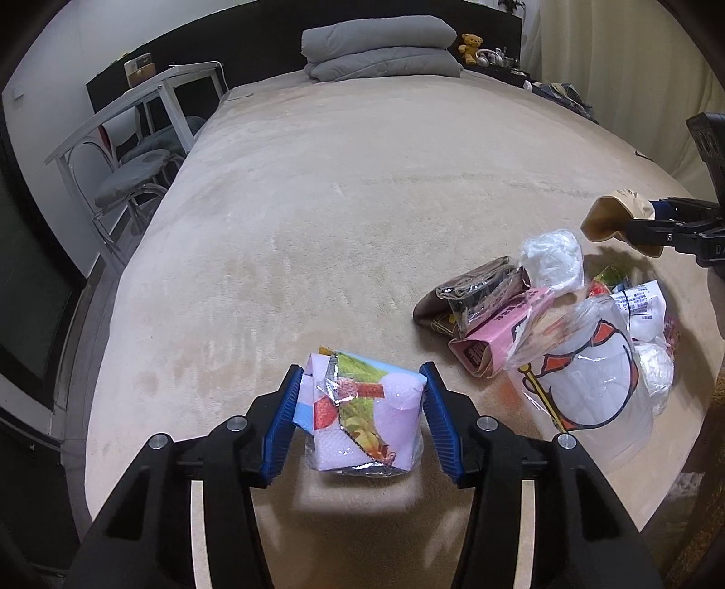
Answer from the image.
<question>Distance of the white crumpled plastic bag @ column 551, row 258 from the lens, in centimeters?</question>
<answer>Close to 15.6 cm.</answer>
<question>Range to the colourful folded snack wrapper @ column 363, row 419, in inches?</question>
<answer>Somewhere near 3.8 in.</answer>
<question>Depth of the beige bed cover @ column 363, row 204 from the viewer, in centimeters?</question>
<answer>It's roughly 23.2 cm from the lens.</answer>
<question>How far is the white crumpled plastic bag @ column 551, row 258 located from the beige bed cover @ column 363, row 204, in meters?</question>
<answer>I get 0.158 m.</answer>
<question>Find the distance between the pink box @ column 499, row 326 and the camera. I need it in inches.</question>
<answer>It's about 5.0 in away.</answer>
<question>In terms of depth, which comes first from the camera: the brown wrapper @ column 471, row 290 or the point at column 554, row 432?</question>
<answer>The point at column 554, row 432 is nearer.</answer>
